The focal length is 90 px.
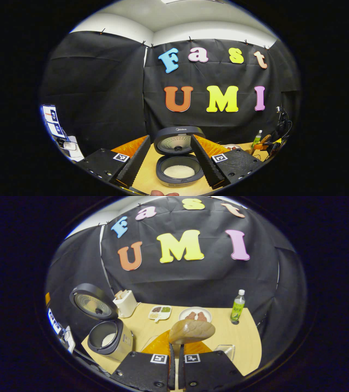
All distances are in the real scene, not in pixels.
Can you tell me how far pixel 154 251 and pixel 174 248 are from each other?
17.5 cm

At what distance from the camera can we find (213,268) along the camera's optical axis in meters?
0.597

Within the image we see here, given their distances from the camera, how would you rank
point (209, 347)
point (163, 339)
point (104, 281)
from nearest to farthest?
point (163, 339) < point (209, 347) < point (104, 281)

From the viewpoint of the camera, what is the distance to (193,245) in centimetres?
56.7

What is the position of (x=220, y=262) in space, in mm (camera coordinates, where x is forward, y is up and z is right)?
(557, 270, 349)

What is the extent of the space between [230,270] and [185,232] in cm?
48.9

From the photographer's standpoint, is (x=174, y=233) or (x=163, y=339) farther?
(x=174, y=233)

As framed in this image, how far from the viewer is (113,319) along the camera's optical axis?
355 millimetres

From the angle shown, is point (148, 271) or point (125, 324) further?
point (148, 271)

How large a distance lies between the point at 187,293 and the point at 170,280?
0.632ft

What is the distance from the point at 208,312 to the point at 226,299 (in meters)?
0.283

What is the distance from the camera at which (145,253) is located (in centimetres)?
67.2

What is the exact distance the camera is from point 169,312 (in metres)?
0.610

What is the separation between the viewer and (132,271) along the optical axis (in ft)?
2.552

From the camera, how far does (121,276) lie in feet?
2.640

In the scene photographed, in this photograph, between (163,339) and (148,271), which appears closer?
(163,339)

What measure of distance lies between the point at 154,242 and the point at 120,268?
1.501 ft

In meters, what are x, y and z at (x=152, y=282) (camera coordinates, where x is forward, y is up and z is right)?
(0.786, 0.123, -0.198)

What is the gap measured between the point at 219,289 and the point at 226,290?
0.212 feet

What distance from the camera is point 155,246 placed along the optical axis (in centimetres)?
63.5

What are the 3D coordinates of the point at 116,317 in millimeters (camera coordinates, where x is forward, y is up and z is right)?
(358, -134, -292)

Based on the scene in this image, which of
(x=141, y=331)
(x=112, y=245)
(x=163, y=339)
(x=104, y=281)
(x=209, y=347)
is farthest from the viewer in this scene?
(x=104, y=281)

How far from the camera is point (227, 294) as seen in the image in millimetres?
646
